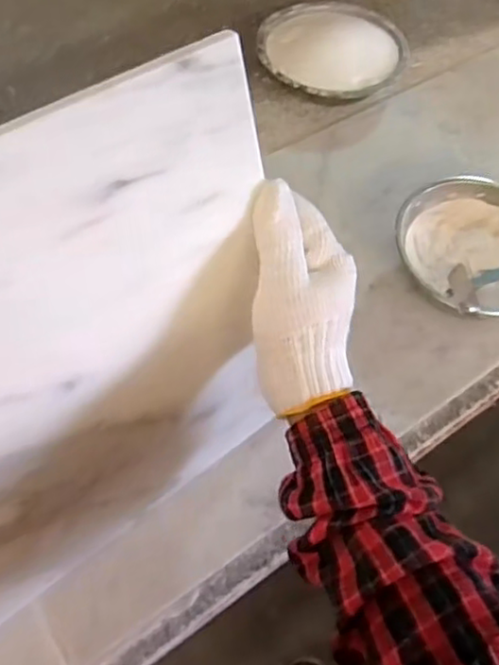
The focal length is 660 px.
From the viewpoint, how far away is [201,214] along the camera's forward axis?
369 mm

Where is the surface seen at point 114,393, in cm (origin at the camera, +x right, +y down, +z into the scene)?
(-7.9, 3.5, 40.5)

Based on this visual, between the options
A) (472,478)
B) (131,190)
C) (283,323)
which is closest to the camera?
(131,190)

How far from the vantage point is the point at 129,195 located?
33.2 cm

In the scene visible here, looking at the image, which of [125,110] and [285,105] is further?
[285,105]

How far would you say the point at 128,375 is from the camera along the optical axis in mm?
403

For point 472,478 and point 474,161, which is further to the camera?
point 472,478

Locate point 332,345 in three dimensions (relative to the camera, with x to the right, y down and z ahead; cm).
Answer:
(4.8, 0.7, 37.8)

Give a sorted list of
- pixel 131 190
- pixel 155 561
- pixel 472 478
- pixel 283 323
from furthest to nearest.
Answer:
1. pixel 472 478
2. pixel 155 561
3. pixel 283 323
4. pixel 131 190

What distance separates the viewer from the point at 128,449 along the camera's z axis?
1.454 ft

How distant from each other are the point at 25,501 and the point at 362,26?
590 millimetres

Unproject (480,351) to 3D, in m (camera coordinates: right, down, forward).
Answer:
(0.200, 0.017, 0.555)

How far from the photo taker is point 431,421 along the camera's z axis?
1.764 ft

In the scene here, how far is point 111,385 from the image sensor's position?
1.309 feet

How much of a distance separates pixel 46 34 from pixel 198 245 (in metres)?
0.518

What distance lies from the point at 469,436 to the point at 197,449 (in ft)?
3.604

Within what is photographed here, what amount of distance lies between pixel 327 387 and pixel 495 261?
284 mm

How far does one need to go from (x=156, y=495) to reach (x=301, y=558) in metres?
0.137

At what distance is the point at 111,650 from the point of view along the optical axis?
46.5 cm

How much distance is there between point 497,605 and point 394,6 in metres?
0.735

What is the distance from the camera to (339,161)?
0.649m

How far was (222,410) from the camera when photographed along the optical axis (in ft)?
1.572

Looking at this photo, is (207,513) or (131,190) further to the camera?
(207,513)
